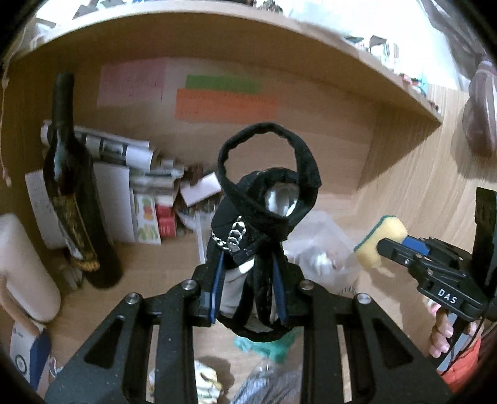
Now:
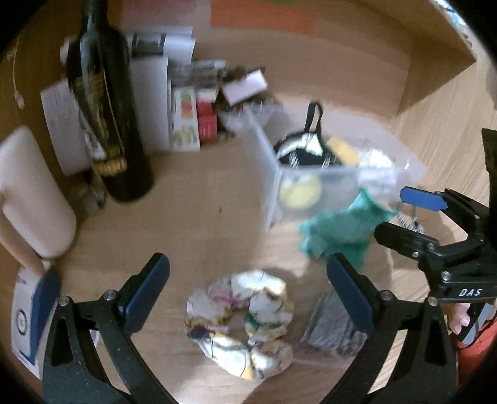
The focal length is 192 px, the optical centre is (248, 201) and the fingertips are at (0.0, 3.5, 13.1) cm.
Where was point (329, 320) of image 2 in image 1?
[249, 397]
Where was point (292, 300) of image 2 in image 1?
[221, 382]
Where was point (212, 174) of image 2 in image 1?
[170, 272]
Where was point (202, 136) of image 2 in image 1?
[162, 234]
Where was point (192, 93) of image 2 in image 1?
[152, 200]
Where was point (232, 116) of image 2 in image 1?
[188, 218]
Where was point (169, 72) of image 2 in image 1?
[131, 181]
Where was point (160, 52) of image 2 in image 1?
[123, 161]
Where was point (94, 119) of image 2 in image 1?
[71, 231]
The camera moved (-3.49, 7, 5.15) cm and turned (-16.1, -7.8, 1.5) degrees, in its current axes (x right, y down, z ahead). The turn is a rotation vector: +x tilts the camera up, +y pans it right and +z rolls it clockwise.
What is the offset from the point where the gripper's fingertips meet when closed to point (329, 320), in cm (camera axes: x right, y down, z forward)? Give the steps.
In image 1: (249, 397)
Lens distortion: too large to triangulate
Depth: about 12.0 cm
Right of the camera: about 6.4 cm
Down from the camera: about 9.5 cm
Offset = (right, down, depth) - fingertips = (6.4, 9.5, 12.0) - (0.0, 3.5, 13.1) = (6.4, 6.0, -1.1) cm
Between the fingers? no
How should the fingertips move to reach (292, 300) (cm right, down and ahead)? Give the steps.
In image 1: (221, 382)
Lens distortion: too large to triangulate
Depth: about 14.0 cm
Right of the camera: about 3.7 cm
Down from the camera: about 8.2 cm
Offset = (right, down, depth) - fingertips = (3.7, 8.2, 14.0) - (0.0, 3.5, 13.1) = (3.7, 4.7, 0.9) cm
Between the fingers? no
